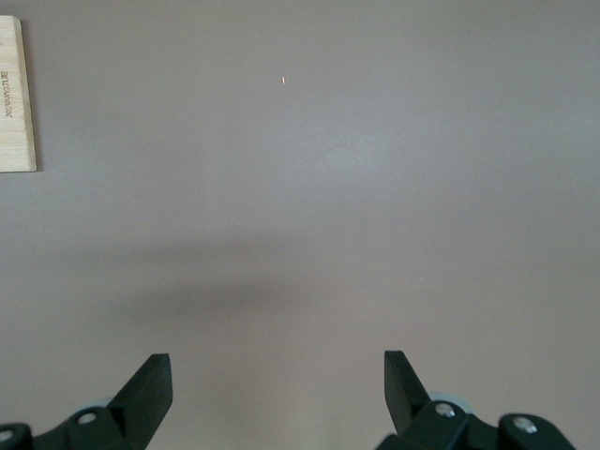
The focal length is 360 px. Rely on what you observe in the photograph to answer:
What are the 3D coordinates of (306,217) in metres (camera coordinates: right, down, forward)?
(0.006, -0.016, 0.619)

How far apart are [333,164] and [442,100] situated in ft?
0.70

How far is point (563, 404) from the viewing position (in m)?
0.66

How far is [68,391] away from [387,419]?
567 millimetres

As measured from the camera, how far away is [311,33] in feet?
1.95

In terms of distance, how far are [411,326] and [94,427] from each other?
60.4cm

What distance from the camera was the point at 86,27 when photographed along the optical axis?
58.6cm

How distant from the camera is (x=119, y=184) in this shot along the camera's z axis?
607 mm

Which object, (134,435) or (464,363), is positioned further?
(464,363)

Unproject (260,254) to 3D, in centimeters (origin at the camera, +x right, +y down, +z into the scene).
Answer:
(-7.2, 4.8, 62.1)

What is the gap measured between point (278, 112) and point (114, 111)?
0.893ft

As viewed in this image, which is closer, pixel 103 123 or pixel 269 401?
pixel 103 123

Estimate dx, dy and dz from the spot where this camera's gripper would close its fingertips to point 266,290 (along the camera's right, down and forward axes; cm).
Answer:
(-5.1, 5.0, 46.2)

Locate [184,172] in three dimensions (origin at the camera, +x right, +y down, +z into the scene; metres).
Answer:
(-0.198, -0.091, 0.608)

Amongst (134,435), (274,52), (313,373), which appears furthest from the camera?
(313,373)

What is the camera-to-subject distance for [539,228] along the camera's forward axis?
0.63 metres

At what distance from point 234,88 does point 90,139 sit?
25.5 centimetres

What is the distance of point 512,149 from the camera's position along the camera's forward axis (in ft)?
2.03

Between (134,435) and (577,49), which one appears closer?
(134,435)

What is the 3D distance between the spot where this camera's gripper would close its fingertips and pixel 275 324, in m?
0.48

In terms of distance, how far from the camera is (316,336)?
0.63 metres

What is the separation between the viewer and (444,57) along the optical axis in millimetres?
603

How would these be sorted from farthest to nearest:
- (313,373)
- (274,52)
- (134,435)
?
(313,373) > (274,52) > (134,435)

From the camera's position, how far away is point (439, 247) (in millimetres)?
628

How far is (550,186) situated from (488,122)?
0.515 ft

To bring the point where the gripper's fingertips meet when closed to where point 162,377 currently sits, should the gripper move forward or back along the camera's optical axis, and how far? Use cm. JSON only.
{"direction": "back", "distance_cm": 2.0}

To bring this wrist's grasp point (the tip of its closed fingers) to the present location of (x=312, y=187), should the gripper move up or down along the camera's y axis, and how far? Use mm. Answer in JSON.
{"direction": "up", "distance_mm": 125}
